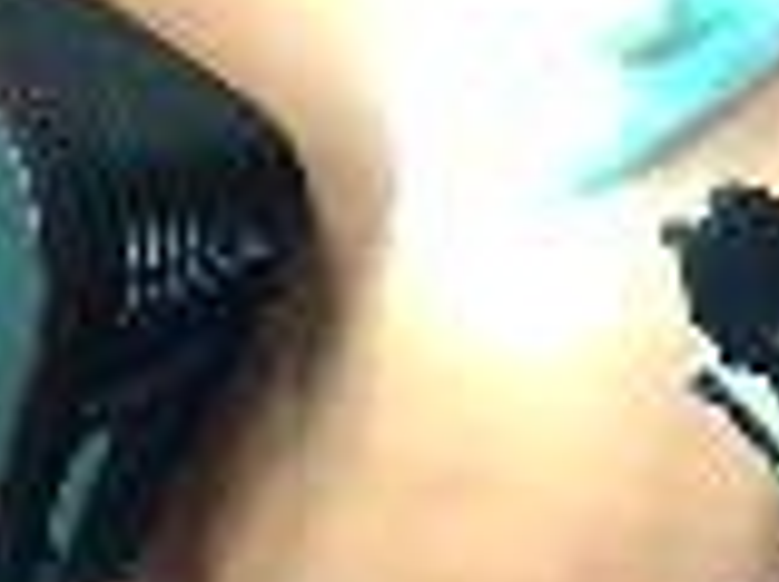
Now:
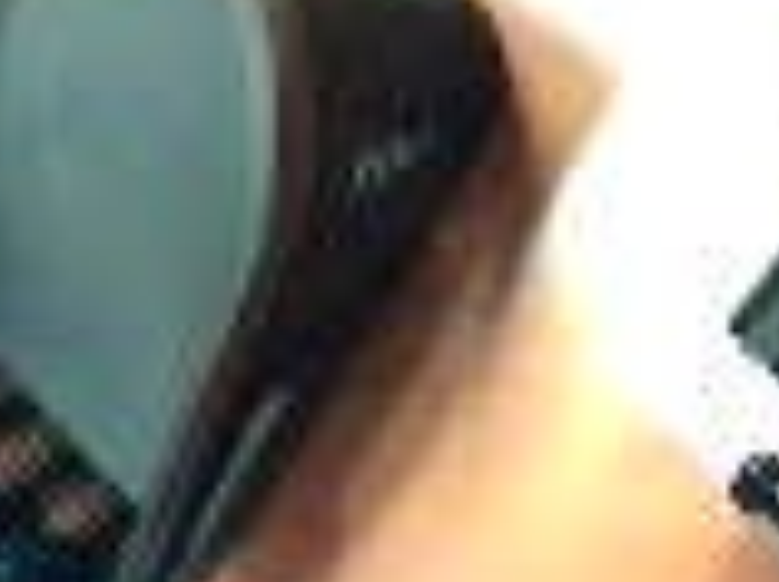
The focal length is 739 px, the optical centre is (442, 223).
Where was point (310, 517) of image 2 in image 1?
[189, 563]
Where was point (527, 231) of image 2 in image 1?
[348, 320]
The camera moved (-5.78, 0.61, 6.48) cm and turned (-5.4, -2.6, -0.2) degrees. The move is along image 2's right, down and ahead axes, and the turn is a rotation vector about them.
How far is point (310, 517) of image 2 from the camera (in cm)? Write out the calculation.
Same point in image 1: (189, 563)
Lens distortion: too large to triangulate
Depth by eye: about 28.7 cm
